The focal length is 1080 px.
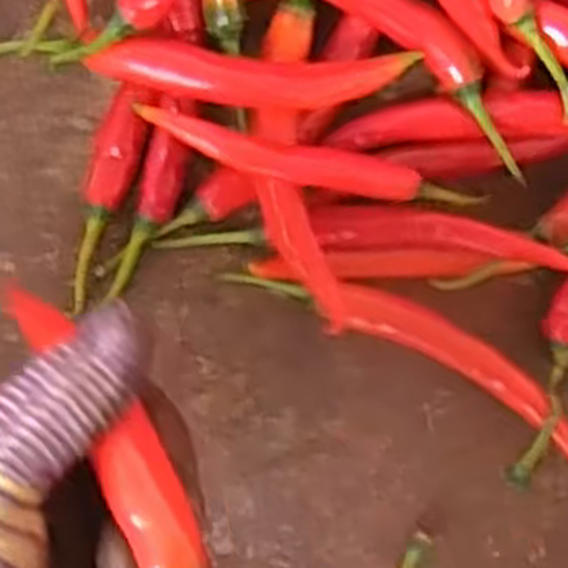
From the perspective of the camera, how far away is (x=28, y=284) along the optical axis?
0.412m

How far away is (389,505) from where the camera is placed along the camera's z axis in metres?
0.435

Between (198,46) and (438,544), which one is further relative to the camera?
(438,544)

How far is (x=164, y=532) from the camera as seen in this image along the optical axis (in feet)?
0.828

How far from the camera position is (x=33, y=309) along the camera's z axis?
1.363 feet

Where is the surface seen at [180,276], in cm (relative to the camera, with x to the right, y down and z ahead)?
(-4.0, -0.3, 41.5)

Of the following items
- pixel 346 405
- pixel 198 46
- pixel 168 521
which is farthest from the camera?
pixel 346 405

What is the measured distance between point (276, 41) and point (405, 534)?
198 mm

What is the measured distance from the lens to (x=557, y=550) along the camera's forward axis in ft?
1.451

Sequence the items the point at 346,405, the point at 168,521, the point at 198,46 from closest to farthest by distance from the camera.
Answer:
1. the point at 168,521
2. the point at 198,46
3. the point at 346,405

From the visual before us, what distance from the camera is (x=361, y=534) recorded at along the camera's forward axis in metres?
0.434

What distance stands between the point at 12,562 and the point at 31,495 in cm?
1.5

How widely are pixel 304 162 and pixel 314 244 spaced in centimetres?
2.9

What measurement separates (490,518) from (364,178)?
14.8cm

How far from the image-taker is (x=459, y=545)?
437 mm

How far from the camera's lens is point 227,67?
1.248 ft

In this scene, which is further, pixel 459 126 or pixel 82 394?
pixel 459 126

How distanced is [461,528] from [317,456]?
0.063 meters

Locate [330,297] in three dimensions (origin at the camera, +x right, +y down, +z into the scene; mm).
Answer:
(16, 5, 389)

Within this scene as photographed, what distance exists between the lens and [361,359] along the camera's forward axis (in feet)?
1.413

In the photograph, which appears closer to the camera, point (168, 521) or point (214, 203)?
point (168, 521)

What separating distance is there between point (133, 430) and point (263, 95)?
16.0cm

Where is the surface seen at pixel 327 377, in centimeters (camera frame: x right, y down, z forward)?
(1.7, 3.7, 43.1)
